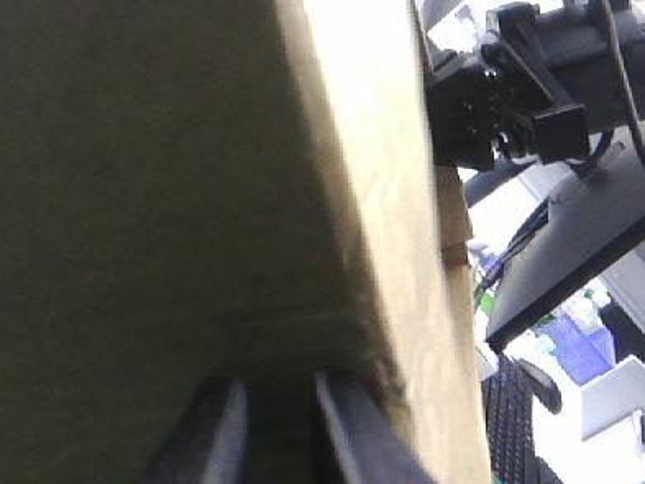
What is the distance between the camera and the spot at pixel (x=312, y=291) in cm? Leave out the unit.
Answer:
11.1
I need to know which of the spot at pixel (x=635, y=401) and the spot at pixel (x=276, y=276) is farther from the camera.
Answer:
spot at pixel (x=635, y=401)
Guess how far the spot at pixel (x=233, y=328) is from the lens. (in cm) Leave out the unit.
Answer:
11.3
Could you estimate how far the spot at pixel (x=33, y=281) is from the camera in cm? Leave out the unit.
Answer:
11.4
